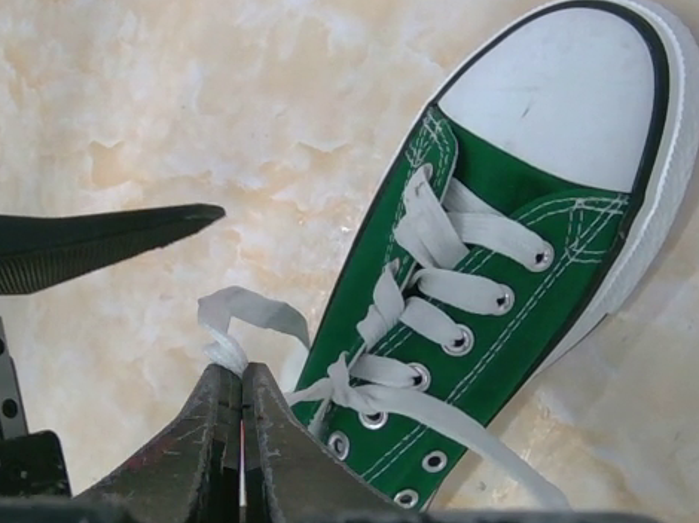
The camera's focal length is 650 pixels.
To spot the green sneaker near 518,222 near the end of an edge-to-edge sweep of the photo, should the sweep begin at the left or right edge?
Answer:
Left.
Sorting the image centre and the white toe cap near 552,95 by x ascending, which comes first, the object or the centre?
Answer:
The centre.
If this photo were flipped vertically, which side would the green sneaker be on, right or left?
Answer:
Right.
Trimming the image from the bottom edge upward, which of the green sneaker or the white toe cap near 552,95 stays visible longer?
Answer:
The white toe cap.
